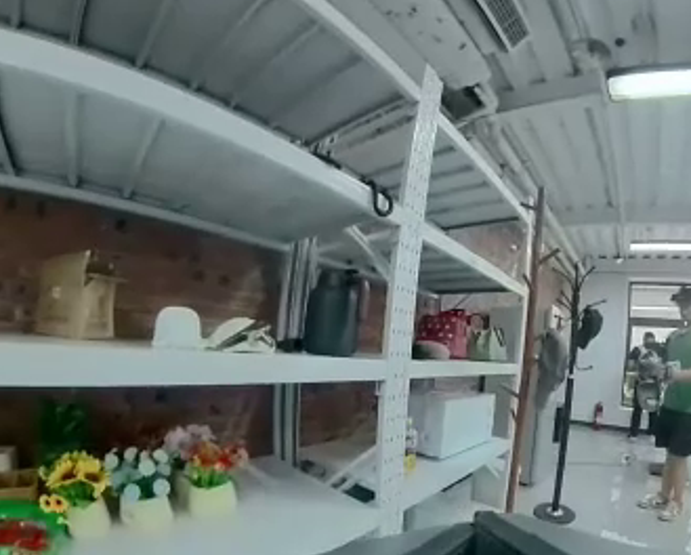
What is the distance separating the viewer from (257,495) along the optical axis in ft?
2.756

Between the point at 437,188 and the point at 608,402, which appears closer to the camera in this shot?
the point at 437,188

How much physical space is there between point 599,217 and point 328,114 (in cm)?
320.3

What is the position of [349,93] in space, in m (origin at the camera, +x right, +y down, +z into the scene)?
(-0.018, -0.604, 1.073)

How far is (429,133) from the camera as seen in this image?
1.010 meters

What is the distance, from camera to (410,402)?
124.2 cm

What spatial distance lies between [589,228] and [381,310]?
3006 mm

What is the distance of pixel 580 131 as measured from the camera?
6.646ft

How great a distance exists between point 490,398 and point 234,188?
1.336 metres

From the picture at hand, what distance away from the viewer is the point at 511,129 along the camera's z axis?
231.0 centimetres

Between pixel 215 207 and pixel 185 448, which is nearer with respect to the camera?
pixel 185 448

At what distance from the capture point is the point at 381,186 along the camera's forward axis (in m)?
1.680

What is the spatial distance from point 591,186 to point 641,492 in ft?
9.795

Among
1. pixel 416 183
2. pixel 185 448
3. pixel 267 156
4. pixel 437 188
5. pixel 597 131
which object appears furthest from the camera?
pixel 597 131

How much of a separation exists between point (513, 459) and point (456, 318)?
0.646 meters

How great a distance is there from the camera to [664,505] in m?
1.070

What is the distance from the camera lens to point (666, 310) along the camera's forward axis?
329.7 cm

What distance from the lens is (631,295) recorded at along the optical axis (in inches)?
148.29

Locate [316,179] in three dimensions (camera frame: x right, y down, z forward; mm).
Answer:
(-67, -207, 728)

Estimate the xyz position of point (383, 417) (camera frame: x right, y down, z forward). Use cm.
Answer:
(8.4, 36.4, 79.2)

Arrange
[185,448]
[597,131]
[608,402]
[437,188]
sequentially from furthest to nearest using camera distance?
[608,402], [597,131], [437,188], [185,448]

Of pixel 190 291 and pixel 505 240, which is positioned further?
pixel 505 240

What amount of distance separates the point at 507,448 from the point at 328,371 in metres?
1.240
